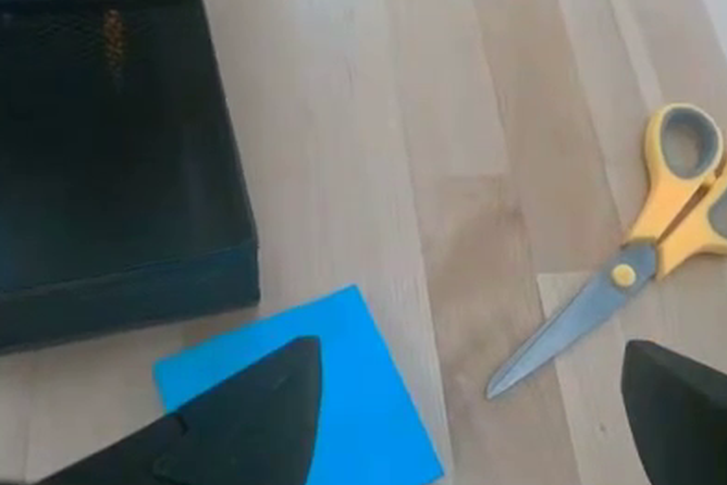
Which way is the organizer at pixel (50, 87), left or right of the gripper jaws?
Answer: left
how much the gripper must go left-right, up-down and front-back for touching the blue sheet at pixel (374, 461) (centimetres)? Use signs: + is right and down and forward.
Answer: -2.4, 6.8, 7.0
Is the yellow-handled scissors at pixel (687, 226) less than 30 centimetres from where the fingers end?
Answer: yes
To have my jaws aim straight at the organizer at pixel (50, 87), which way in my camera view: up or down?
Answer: up
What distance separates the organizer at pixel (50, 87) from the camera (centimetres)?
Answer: 22.2
